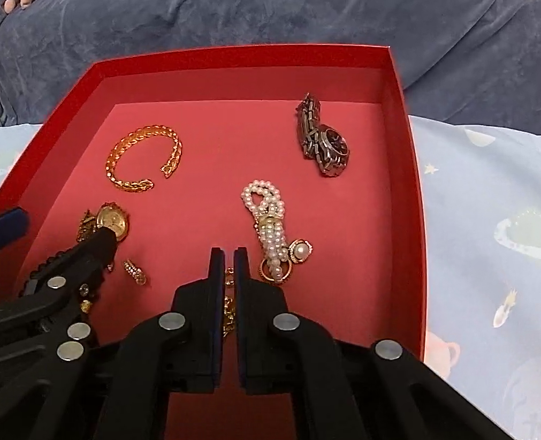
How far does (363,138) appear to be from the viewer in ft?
0.696

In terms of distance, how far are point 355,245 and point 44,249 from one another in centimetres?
20.4

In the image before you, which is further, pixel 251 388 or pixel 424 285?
pixel 424 285

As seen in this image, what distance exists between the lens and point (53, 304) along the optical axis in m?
0.091

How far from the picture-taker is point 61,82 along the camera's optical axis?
73.1 cm

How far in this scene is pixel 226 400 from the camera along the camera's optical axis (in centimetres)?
13.9

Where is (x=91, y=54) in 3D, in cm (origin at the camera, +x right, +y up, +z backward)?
(-44.6, 40.7, -66.0)

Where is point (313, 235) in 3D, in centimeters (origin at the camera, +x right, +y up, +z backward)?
(2.4, -0.9, -18.2)

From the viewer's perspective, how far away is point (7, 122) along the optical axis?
33.53 inches

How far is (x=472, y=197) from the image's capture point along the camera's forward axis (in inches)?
6.87

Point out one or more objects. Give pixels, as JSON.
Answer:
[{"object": "tablecloth", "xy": [522, 252]}]

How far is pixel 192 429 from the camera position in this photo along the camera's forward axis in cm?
13.1

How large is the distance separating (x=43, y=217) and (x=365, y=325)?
0.740ft

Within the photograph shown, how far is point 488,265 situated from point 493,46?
59.2cm

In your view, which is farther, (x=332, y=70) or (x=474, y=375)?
(x=332, y=70)

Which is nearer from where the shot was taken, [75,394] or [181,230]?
[75,394]

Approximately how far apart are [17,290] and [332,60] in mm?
273

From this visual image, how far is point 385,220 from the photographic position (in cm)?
18.0
